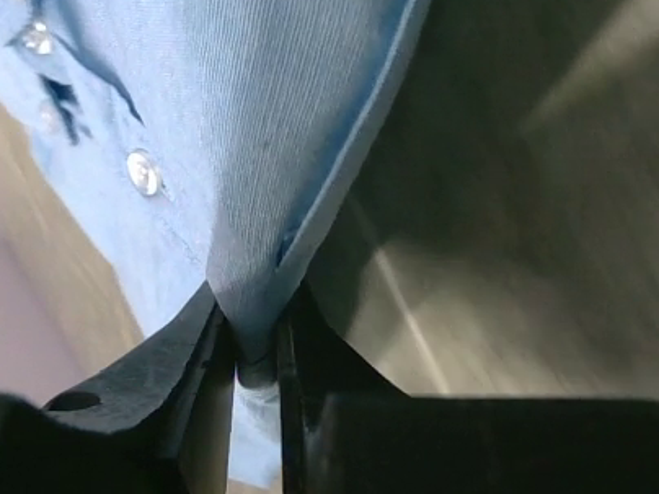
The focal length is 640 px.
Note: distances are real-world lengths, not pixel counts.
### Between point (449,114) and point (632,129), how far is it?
3 centimeters

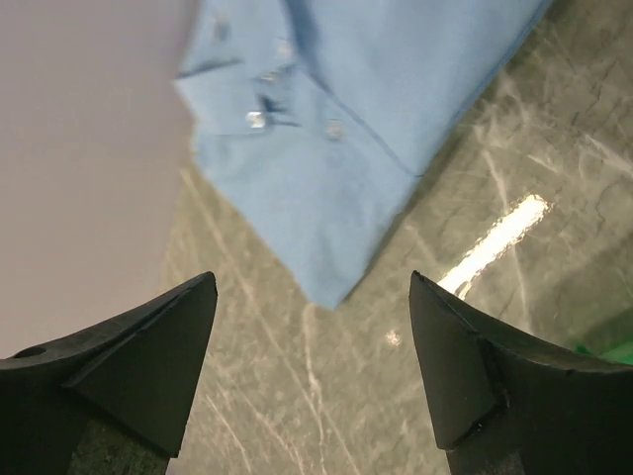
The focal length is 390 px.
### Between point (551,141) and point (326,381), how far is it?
28 centimeters

